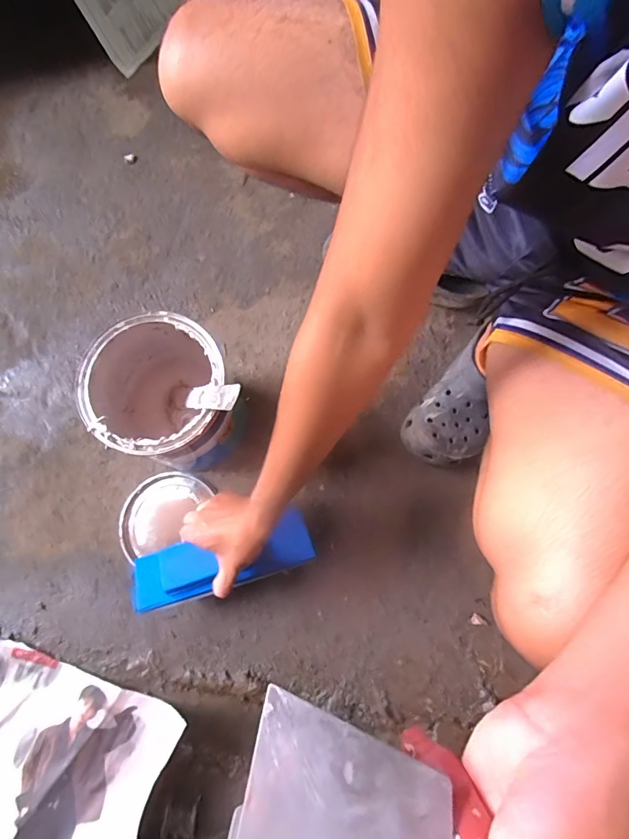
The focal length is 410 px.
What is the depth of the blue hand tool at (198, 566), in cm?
51.4
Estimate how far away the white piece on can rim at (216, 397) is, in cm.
43.8
